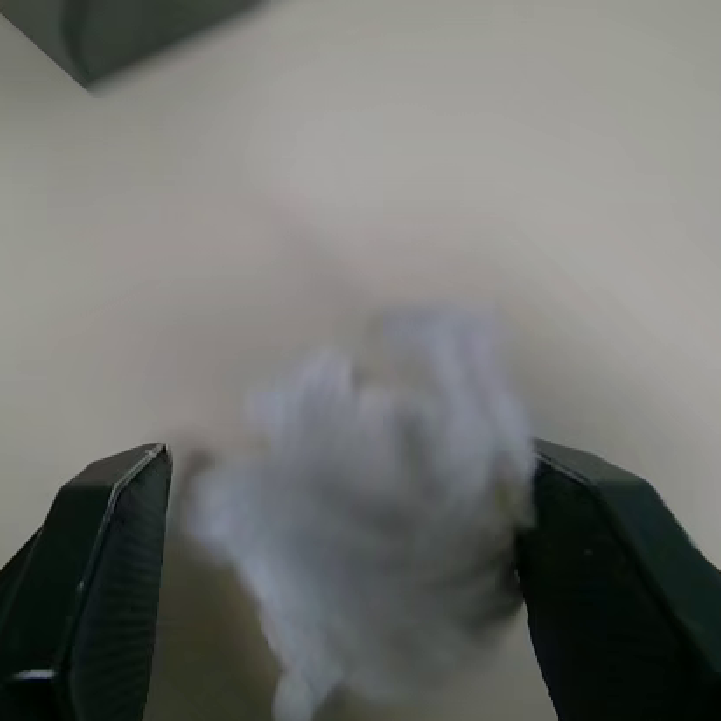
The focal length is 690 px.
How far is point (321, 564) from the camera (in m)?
0.088
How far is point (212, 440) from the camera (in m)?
0.102
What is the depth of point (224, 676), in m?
0.086
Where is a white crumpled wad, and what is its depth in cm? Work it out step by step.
Location: (385, 501)
Endpoints: (312, 357), (443, 682)
Size in pixels = √((443 − 312)² + (682 − 357)²) = 350 px
Physical size ≈ 4.6 cm
Depth = focal length × physical size / size in pixels = 690 × 4.6 / 350 = 9.1 cm
